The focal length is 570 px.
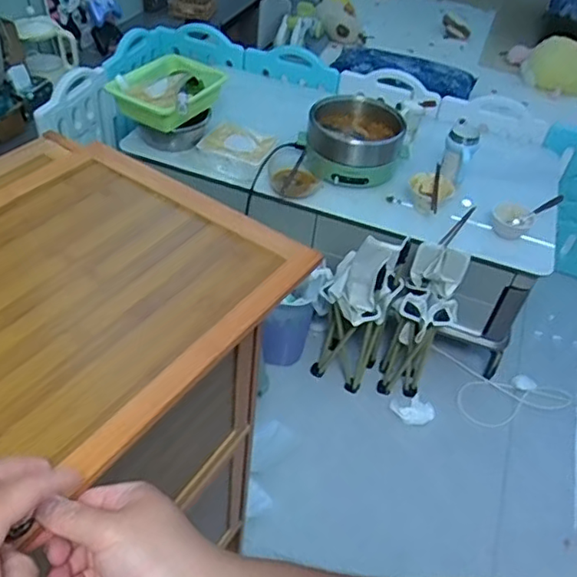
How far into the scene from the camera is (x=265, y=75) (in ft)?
6.577

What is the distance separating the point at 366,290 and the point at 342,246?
199 millimetres

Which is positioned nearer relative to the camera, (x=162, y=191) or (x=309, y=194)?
(x=162, y=191)

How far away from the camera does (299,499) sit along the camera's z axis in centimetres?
146.6

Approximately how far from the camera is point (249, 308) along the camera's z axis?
1.580 ft

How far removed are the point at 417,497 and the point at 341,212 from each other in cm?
79.0

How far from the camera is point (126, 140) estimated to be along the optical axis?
65.02 inches

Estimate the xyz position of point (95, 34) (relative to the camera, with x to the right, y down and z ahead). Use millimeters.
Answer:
(-696, -918, 2060)

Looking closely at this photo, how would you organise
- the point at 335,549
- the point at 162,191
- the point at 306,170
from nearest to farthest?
the point at 162,191 → the point at 335,549 → the point at 306,170

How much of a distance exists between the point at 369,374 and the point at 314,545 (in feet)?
1.736

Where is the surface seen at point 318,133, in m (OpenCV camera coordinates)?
(0.081, -0.424, 1.558)

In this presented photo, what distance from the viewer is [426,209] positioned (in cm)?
151.0

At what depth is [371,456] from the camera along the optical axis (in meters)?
1.574

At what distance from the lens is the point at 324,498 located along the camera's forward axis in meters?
1.482

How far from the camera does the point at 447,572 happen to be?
54.74 inches

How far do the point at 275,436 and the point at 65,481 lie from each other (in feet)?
4.053

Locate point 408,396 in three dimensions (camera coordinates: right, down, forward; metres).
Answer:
(0.361, 0.324, 1.716)

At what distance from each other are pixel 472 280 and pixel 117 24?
1563 mm

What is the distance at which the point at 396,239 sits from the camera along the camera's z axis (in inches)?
59.25

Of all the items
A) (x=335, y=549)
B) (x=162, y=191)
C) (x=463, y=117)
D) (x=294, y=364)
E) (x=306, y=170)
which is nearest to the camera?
(x=162, y=191)

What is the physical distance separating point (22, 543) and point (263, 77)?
190.5 cm

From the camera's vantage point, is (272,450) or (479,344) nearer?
(272,450)

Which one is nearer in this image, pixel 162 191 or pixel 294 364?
pixel 162 191
